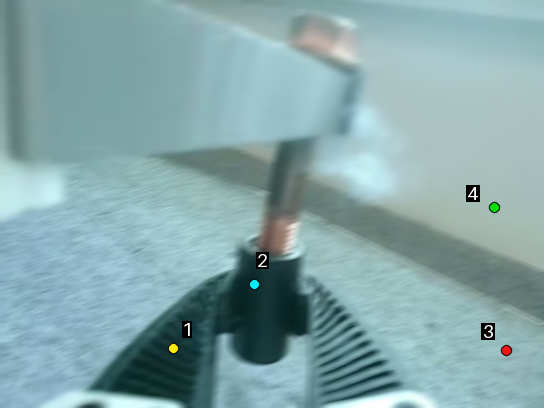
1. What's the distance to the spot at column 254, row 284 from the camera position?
11.7 centimetres
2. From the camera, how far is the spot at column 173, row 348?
9.2 centimetres
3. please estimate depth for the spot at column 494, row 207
43.4 centimetres
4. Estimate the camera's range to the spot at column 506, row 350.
30.6 centimetres
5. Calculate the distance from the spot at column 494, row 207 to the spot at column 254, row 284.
40.7 centimetres
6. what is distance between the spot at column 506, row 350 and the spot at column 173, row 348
30.9 centimetres
